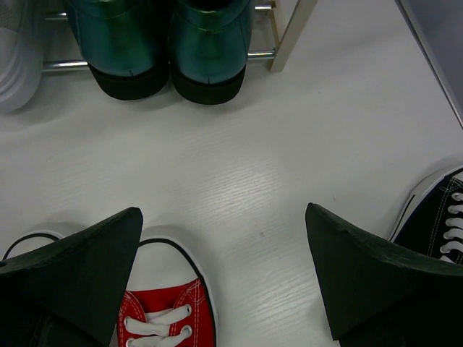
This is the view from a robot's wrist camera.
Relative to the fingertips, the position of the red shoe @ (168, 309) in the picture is lower.
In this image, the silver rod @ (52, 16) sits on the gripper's left.
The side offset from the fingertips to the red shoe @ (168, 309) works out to 4.9 cm left.
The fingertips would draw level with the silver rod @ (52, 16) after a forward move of 23.1 cm.
